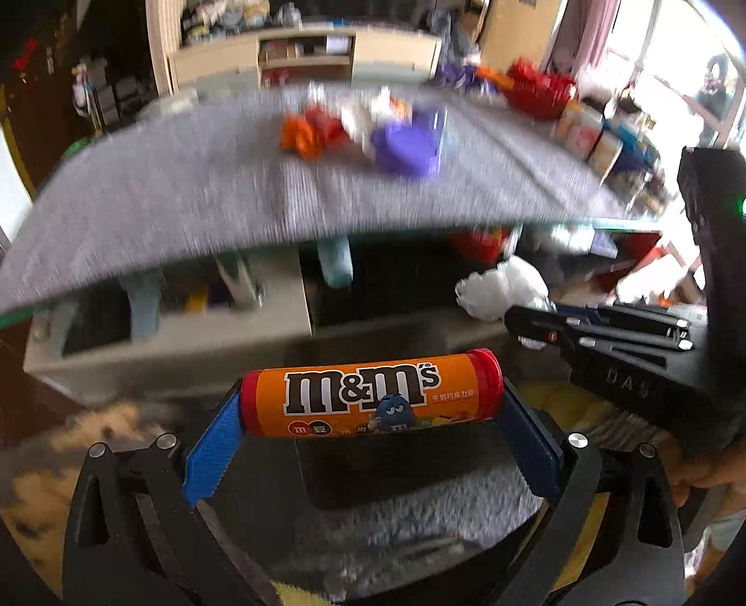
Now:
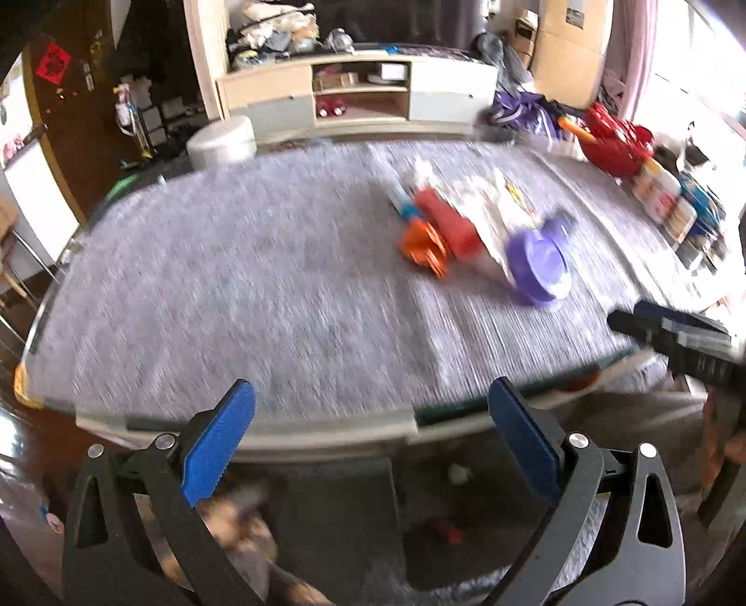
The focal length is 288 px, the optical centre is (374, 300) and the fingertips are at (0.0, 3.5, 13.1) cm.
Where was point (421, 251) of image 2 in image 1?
[293, 140]
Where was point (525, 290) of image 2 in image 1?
[385, 163]
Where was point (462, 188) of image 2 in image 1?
[341, 98]
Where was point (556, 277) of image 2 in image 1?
[421, 154]
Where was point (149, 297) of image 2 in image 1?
[85, 211]
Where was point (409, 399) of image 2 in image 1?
[258, 236]
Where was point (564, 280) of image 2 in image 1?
[433, 161]
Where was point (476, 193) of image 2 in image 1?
[354, 101]
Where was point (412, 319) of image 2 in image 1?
[276, 185]
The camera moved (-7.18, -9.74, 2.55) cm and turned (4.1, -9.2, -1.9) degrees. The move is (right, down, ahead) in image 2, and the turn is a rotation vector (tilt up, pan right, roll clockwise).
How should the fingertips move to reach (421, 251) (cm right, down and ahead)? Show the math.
Same point in image 1: (293, 140)
Lens distortion: too large to triangulate
Depth ~ 22.9 cm
Right of the camera ~ 3.9 cm
Down from the camera ~ -3.9 cm
From the fingertips = (right, down, depth) - fingertips = (3.9, -3.9, 22.9) - (0.0, 3.5, 13.1) = (3.9, -7.4, 9.8) cm
Between the fingers? no
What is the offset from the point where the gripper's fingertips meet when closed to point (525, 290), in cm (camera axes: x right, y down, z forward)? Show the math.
Same point in image 1: (385, 163)
Lens distortion: too large to triangulate
Depth ~ 21.2 cm
Right of the camera ~ 12.3 cm
Down from the camera ~ -0.8 cm
From the fingertips = (right, down, depth) - fingertips = (12.3, -0.8, 21.2) - (0.0, 3.5, 13.1) = (12.3, -4.3, 8.1) cm
Between the fingers? no
